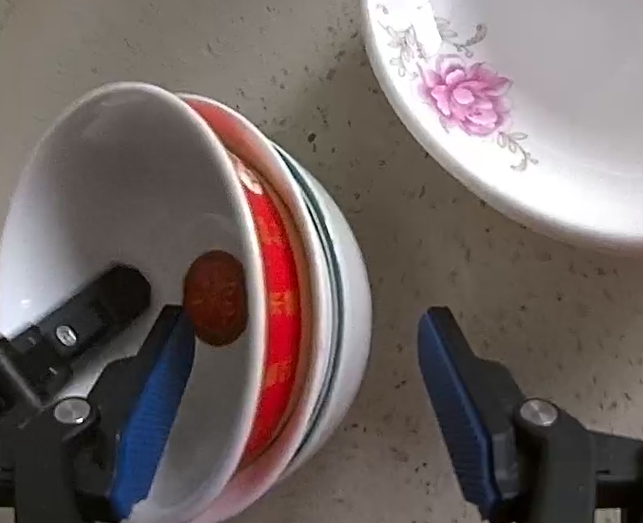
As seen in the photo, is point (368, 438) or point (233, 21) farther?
point (233, 21)

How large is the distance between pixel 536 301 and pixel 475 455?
0.191 ft

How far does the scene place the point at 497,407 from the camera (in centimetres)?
8.4

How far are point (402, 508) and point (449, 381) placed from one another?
0.198 feet

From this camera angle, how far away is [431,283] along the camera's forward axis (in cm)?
13.8

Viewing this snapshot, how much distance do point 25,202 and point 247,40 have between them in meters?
0.108

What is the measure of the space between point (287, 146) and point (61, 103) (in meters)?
0.169

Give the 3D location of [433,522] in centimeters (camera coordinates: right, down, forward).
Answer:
(3.2, 7.6, 12.6)

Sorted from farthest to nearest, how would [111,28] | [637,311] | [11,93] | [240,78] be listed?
[11,93], [111,28], [240,78], [637,311]

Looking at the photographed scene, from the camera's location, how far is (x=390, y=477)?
135 mm

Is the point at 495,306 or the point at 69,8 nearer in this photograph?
the point at 495,306

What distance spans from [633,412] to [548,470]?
58 millimetres

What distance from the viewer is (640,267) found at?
0.110 meters

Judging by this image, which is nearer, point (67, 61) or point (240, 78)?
point (240, 78)

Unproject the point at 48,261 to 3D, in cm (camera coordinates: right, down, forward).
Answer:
(-8.6, 0.2, 14.1)

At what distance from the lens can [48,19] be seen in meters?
0.286

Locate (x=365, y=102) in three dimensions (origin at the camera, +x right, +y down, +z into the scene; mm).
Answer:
(15, -51, 155)

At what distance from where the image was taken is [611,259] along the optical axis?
0.114m

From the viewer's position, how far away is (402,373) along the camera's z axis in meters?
0.138

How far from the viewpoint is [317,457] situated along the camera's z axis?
5.77 inches

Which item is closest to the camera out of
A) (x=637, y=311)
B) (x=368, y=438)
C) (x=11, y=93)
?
(x=637, y=311)

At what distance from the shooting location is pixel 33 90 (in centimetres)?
27.4

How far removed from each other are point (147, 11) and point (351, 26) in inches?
5.06
